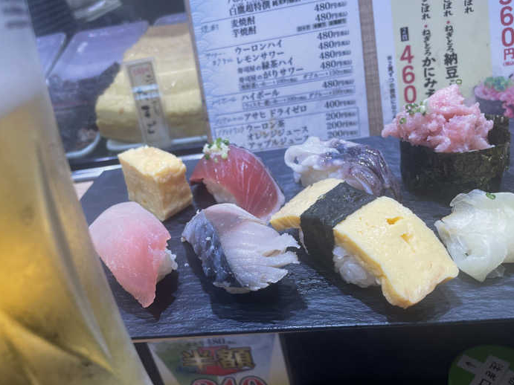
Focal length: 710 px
Q: Please report the distance between the lens and the silver-skinned fish sushi at x=239, y=248. Tell me briefly.
A: Measured from the camera, the silver-skinned fish sushi at x=239, y=248 is 0.291 meters away.
Q: How far does the gunkan maki lie from the point of view of this shot? Tell me briefly.
A: The gunkan maki appears at a camera distance of 0.314 meters.
Q: What's the grasp width for the silver-skinned fish sushi at x=239, y=248? Tell me briefly.
A: The real width of the silver-skinned fish sushi at x=239, y=248 is roughly 0.032 meters.
Q: gripper aperture needed for the gunkan maki? Tell me briefly.
A: The physical width of the gunkan maki comes out to 0.050 meters.
